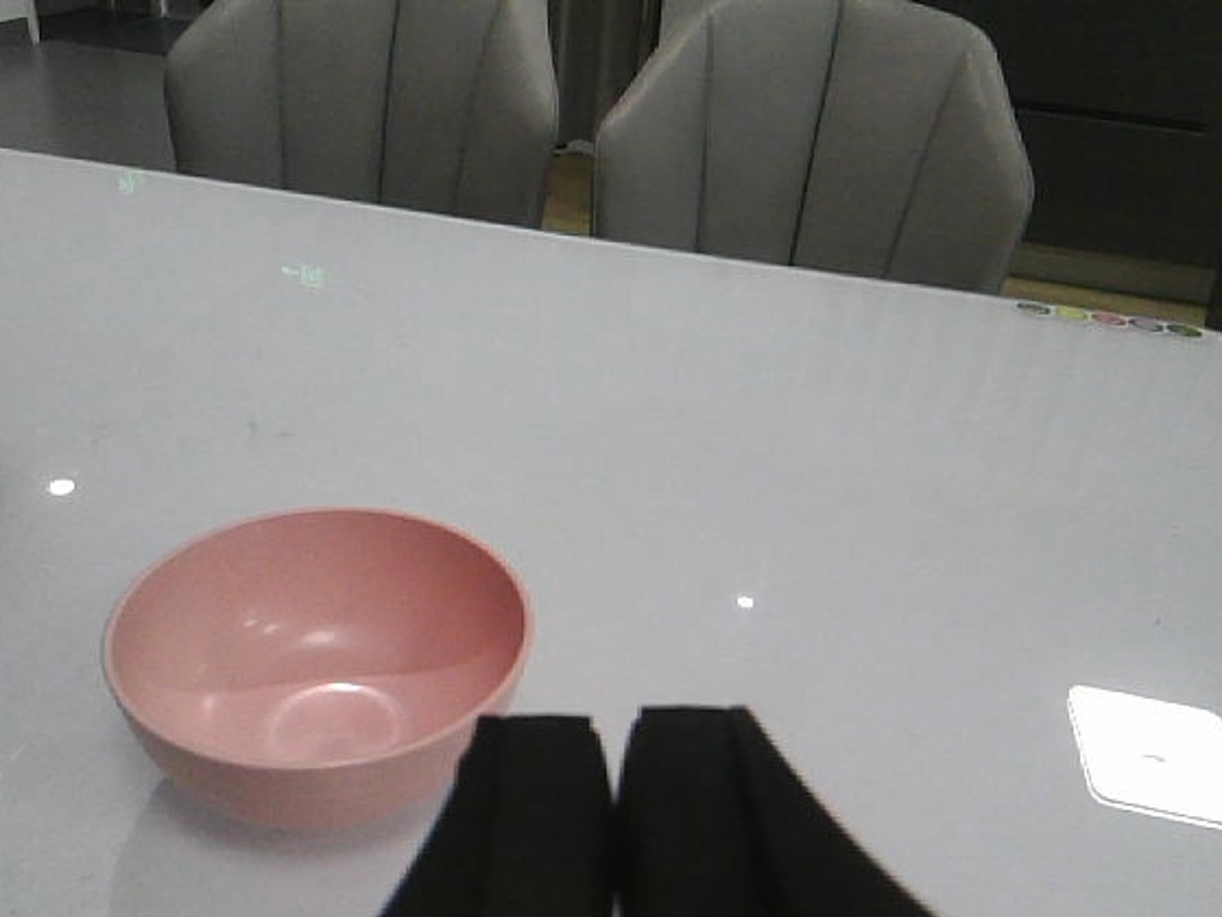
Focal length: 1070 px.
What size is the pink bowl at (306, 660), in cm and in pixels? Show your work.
True size ≈ 13.1 cm
Opposite edges: (105, 669), (520, 669)
Apparent size = 520 − 105 = 415 px
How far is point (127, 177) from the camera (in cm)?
91.3
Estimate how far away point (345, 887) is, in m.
0.337
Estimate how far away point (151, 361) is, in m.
0.631
